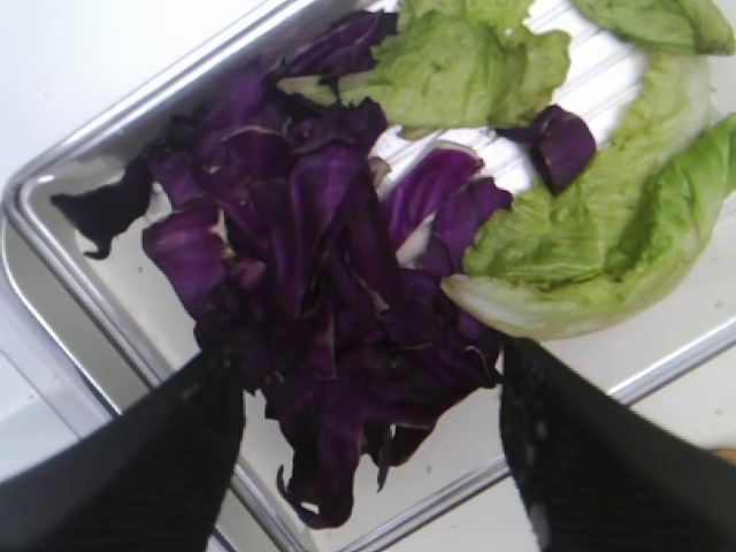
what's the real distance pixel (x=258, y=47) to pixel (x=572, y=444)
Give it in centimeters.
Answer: 12.1 centimeters
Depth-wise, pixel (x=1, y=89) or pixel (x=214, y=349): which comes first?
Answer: pixel (x=214, y=349)
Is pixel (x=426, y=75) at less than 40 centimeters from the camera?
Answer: yep
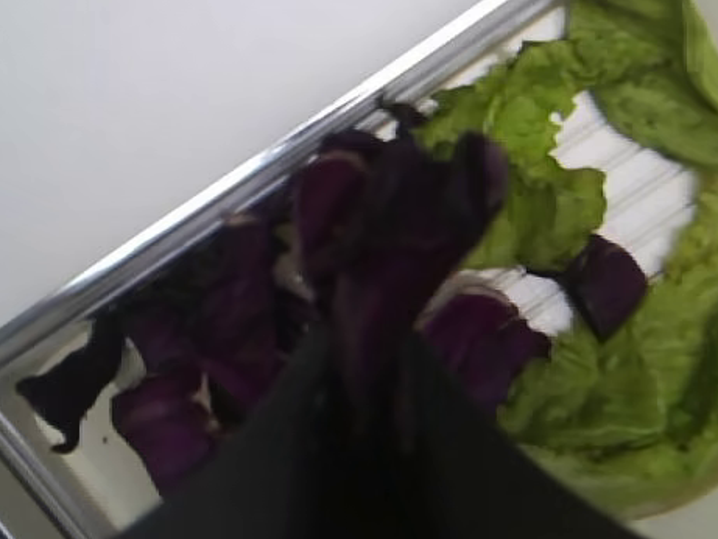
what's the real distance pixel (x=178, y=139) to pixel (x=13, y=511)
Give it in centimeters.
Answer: 10.1 centimeters
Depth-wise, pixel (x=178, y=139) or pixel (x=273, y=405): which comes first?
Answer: pixel (x=273, y=405)
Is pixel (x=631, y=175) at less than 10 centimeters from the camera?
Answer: nope
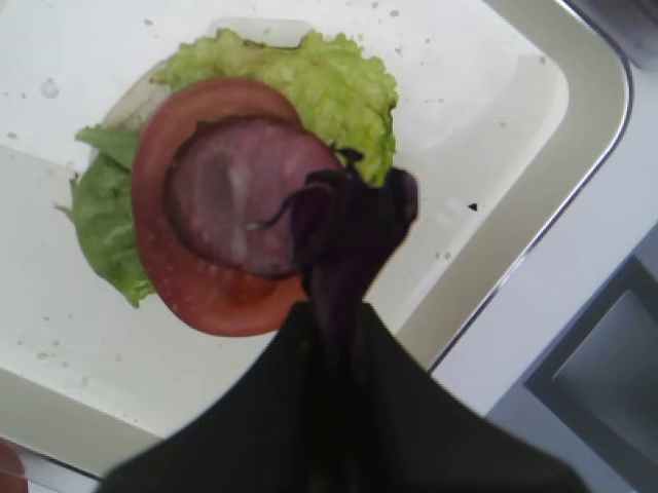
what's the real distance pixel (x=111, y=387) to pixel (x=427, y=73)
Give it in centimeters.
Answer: 19.1 centimeters
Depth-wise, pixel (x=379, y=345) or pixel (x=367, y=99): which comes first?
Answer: pixel (x=379, y=345)
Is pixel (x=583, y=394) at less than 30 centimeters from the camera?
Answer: nope
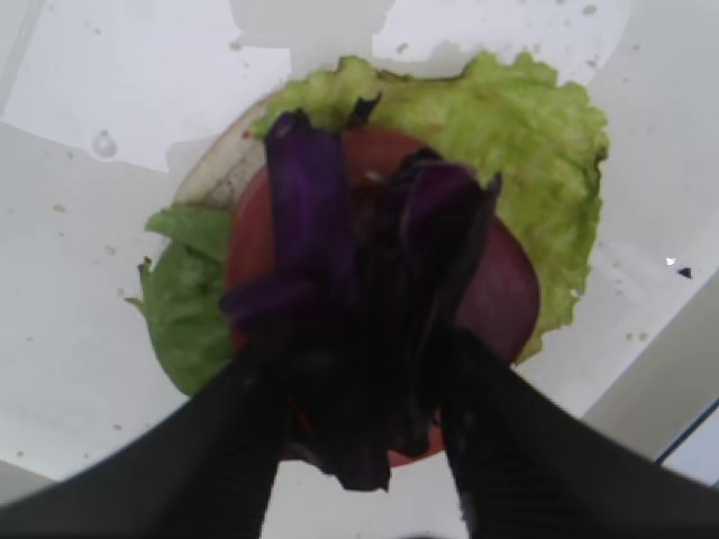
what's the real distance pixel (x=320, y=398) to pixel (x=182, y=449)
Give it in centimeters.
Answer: 4.1 centimeters
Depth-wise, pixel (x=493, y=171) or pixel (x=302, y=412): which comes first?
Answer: pixel (x=302, y=412)
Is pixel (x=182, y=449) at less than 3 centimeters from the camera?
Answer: nope
